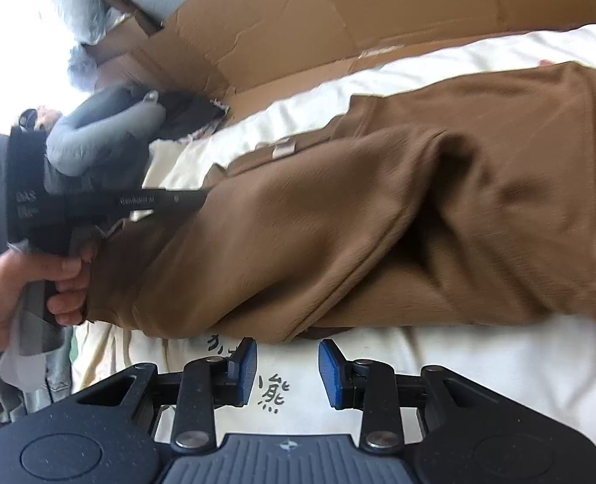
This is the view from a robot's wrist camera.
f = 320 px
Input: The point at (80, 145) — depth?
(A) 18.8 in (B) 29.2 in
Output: (A) 18.8 in
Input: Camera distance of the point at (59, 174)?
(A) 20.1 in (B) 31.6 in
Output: (A) 20.1 in
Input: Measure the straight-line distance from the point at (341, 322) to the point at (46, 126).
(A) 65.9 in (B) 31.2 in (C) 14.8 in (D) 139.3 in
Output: (B) 31.2 in
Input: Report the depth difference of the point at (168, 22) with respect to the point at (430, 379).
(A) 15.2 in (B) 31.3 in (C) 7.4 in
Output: (A) 15.2 in
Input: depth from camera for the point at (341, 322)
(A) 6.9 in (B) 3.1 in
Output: (A) 6.9 in
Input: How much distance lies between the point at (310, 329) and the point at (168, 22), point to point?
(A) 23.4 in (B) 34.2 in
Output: (A) 23.4 in
